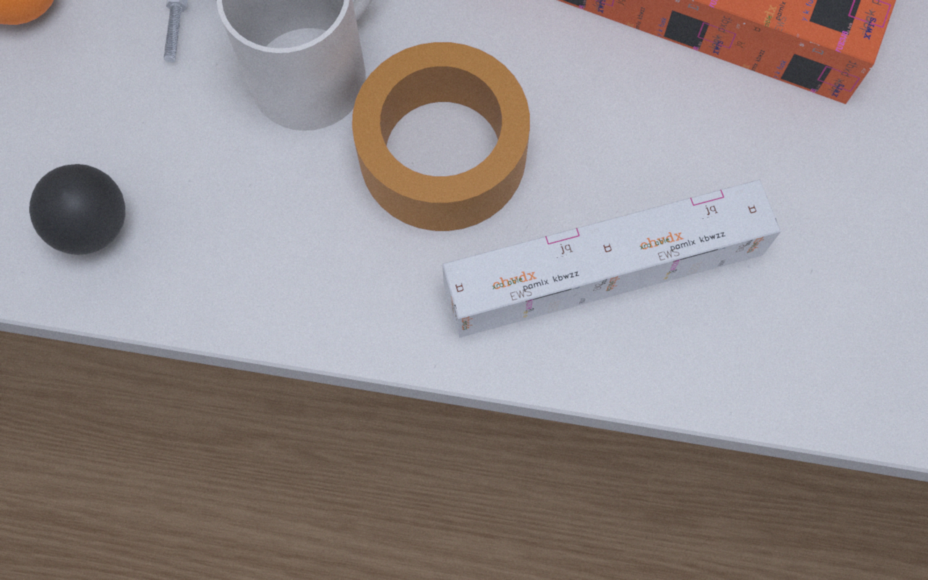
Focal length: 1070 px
Between pixel column 571, row 276 and the bolt at column 173, row 27, the distance is 0.33 m.
Between the ball at column 77, row 209 and the box at column 609, row 257, the distance is 0.32 m.
Between pixel column 262, row 204 and pixel column 733, row 10, the distance is 0.33 m.
Between pixel column 386, row 162 and pixel column 506, row 291, the distance is 0.11 m.
Between pixel column 563, row 241 and pixel column 80, row 362, the distance is 0.95 m.
